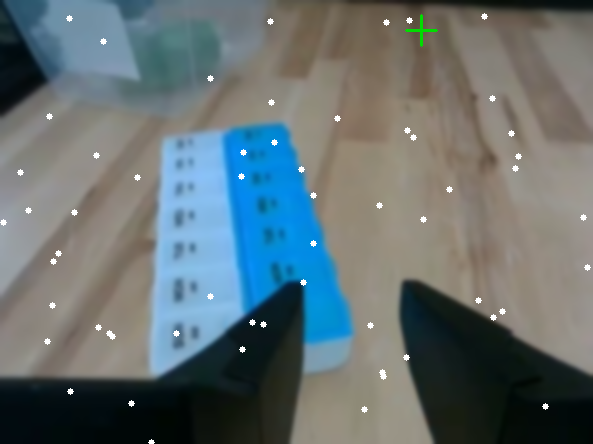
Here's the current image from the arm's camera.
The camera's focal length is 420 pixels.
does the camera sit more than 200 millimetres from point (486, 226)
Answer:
Yes
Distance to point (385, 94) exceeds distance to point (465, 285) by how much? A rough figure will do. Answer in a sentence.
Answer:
The additional distance from the camera to point (385, 94), beyond point (465, 285), is 175 millimetres.
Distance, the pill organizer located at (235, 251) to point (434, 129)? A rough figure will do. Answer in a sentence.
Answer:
The distance from the pill organizer located at (235, 251) to point (434, 129) is 234 millimetres.
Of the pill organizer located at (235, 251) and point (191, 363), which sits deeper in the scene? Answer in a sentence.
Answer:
Looking at the pill organizer located at (235, 251) and point (191, 363), the one further back is the pill organizer located at (235, 251).
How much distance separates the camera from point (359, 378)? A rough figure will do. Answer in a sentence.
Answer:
The camera sees point (359, 378) at a depth of 205 millimetres.
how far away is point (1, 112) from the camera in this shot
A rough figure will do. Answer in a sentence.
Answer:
From the viewpoint of this photo, point (1, 112) is 400 millimetres away.
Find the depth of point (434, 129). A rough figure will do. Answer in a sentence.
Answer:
By my estimate, point (434, 129) is 371 millimetres from the camera.
